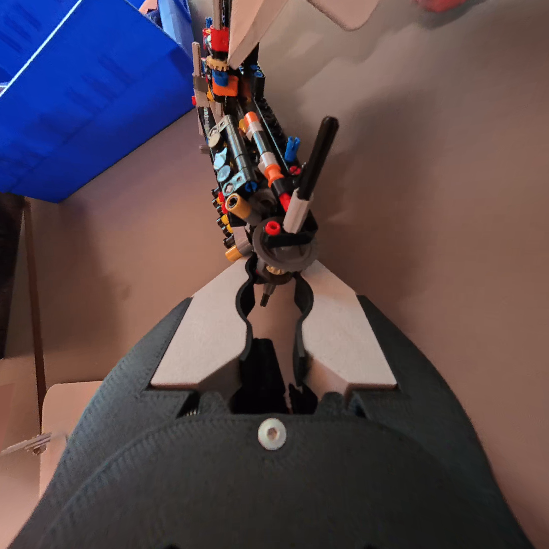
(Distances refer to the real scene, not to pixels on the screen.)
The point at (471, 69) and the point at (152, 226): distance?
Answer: 28.7 cm
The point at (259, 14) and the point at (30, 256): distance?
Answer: 44.0 cm
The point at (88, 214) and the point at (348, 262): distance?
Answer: 32.8 cm
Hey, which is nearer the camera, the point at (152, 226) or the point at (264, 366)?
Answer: The point at (264, 366)
